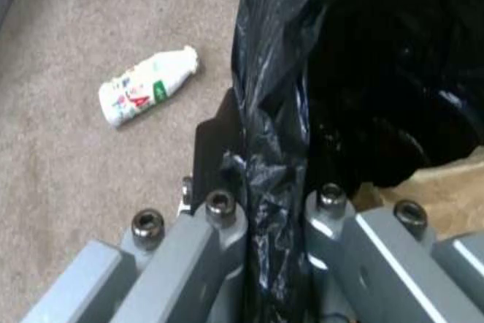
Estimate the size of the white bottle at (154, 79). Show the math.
Real size ≈ 14.5 cm
Edge pixels: (102, 109), (196, 56)
Size in the image = √((196 − 102)² + (109 − 56)²) = 108 px
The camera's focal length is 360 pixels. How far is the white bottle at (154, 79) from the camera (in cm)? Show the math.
Depth = focal length × real size / size in the image = 360 × 14.5 / 108 = 48.3 cm
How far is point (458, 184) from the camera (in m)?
0.218
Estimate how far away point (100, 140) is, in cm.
52.8
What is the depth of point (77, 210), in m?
0.485
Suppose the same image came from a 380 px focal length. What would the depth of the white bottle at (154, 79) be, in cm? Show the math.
Depth = focal length × real size / size in the image = 380 × 14.5 / 108 = 51.0 cm
